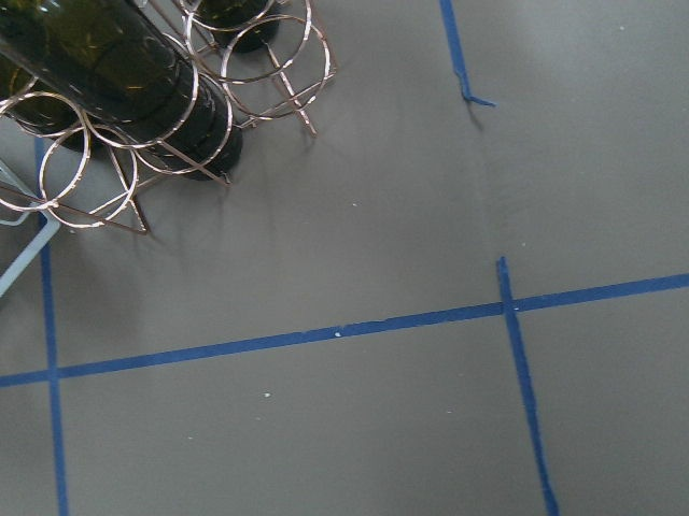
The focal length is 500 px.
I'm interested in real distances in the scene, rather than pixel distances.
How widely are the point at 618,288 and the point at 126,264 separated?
412 millimetres

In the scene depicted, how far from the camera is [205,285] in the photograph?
17.19 inches

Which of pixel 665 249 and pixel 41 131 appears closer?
pixel 665 249

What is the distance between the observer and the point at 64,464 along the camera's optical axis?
436 millimetres

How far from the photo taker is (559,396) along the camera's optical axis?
0.378 m

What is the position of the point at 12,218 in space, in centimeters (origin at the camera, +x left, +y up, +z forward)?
(31.6, 4.0, 47.5)

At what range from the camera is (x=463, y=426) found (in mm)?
386

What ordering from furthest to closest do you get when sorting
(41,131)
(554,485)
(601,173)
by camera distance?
(41,131) > (601,173) > (554,485)

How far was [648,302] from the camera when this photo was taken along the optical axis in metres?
0.376

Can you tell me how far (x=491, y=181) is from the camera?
16.07 inches

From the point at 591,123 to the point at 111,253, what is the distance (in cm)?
42.7

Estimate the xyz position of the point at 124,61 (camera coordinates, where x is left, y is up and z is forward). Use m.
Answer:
(0.130, 0.118, 0.295)

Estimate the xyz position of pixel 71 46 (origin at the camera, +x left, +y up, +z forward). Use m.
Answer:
(0.148, 0.116, 0.270)

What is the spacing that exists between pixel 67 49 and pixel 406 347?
30.2 cm

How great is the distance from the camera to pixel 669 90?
0.394 metres

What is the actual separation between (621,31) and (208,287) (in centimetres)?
40.5

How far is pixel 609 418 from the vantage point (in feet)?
1.214

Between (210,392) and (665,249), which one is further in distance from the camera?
(210,392)

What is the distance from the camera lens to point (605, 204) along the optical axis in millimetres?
391

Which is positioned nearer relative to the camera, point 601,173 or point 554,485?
point 554,485

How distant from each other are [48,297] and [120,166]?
5.41 inches

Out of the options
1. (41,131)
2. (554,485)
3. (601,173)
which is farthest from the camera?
(41,131)

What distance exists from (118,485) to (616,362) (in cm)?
41.5
